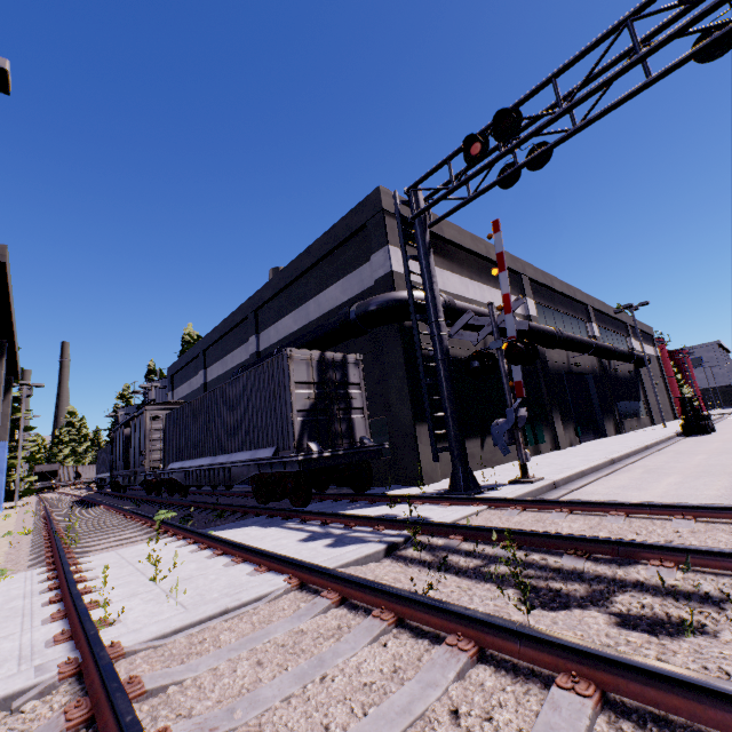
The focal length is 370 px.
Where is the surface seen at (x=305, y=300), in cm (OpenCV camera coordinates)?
(-291, -319, 1777)

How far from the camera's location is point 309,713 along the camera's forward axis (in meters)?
2.29

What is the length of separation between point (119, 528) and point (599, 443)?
22.7m

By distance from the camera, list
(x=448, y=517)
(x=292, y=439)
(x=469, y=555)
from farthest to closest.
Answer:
(x=292, y=439)
(x=448, y=517)
(x=469, y=555)

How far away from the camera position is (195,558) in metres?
6.08

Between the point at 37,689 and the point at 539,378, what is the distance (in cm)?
2087

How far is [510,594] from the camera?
372 cm

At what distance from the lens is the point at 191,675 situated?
281cm

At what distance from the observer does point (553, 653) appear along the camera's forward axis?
2346 millimetres

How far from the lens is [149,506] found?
55.7 ft

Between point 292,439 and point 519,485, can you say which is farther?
point 519,485

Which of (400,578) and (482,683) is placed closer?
(482,683)

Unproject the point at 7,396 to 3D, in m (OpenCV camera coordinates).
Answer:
(-27.48, 2.32, 28.05)

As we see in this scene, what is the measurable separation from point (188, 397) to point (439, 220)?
89.7 feet

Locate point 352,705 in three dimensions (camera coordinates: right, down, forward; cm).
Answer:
(-8, 213, 230)

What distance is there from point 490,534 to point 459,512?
1840 mm

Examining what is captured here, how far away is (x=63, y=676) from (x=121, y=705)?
51.2 inches

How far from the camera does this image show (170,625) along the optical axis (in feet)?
11.7

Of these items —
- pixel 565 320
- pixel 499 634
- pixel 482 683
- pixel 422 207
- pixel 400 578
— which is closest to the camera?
pixel 482 683

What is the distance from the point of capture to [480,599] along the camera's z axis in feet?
11.7

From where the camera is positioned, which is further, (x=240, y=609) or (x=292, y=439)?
(x=292, y=439)

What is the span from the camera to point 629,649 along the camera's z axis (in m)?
2.52

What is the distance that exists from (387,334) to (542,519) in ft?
27.0
